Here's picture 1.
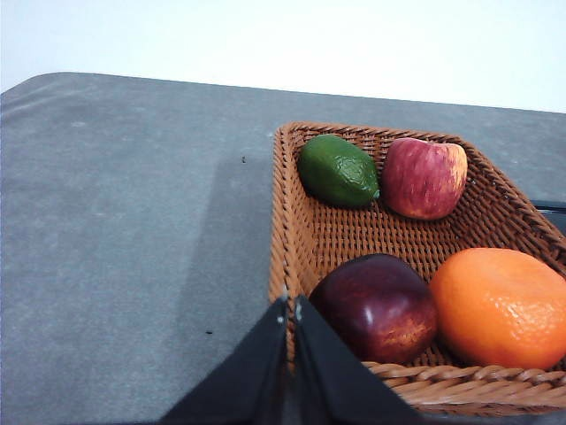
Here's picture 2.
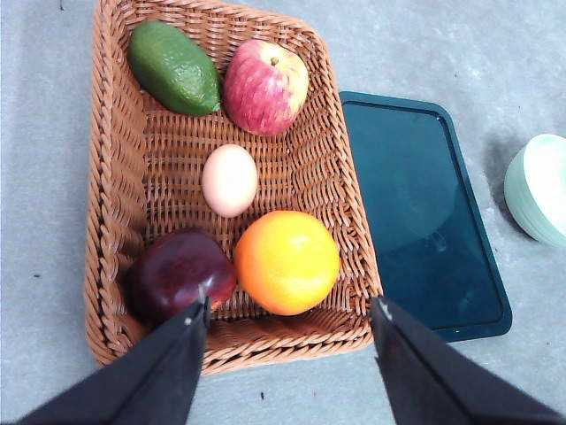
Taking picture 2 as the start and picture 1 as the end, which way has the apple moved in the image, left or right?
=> Right.
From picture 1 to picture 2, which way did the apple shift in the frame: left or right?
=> Left.
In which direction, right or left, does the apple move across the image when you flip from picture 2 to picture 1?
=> Right.
